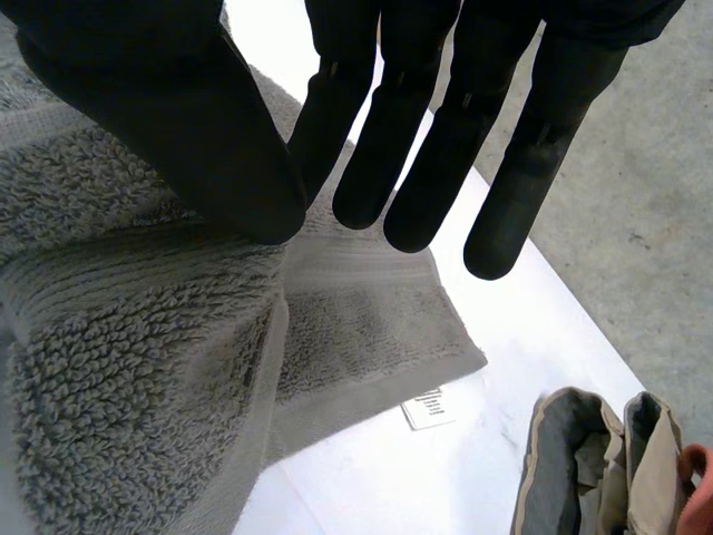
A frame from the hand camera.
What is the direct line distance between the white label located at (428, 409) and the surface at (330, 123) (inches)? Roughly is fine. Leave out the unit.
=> 7
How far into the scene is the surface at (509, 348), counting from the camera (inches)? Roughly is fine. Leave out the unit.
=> 15
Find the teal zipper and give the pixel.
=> Not in this picture
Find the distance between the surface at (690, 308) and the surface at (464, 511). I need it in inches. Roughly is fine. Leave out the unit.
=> 20
